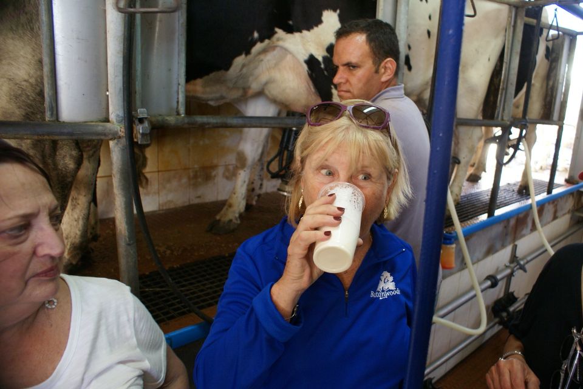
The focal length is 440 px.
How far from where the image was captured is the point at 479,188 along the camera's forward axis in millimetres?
4754

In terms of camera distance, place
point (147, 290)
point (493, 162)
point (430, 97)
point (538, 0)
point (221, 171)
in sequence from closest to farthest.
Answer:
point (430, 97), point (147, 290), point (538, 0), point (221, 171), point (493, 162)

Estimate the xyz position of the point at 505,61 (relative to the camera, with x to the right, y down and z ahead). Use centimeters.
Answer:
(137, -85, 278)

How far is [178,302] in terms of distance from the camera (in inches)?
82.3

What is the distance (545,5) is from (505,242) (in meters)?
1.58

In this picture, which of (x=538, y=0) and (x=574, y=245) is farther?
(x=538, y=0)

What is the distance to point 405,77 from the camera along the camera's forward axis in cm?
322

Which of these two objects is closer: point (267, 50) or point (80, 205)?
point (80, 205)

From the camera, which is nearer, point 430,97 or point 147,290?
point 430,97

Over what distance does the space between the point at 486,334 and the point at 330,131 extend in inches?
110

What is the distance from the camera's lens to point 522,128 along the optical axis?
276 cm

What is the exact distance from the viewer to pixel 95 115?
1307mm

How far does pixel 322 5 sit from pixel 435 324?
2.10 metres

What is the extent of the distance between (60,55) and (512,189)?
173 inches

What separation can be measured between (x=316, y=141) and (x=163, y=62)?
752mm

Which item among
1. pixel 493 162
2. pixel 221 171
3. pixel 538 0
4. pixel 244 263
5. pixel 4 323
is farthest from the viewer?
pixel 493 162

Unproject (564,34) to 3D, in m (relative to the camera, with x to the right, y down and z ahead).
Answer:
(2.42, -1.42, 3.86)

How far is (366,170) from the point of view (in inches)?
40.4

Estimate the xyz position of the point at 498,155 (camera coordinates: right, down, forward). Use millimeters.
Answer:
(1254, -233, 2639)

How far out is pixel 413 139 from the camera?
1.55m

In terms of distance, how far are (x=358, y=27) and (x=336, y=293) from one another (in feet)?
4.27

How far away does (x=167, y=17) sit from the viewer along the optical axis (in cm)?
150

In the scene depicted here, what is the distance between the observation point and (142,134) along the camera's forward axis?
133 cm
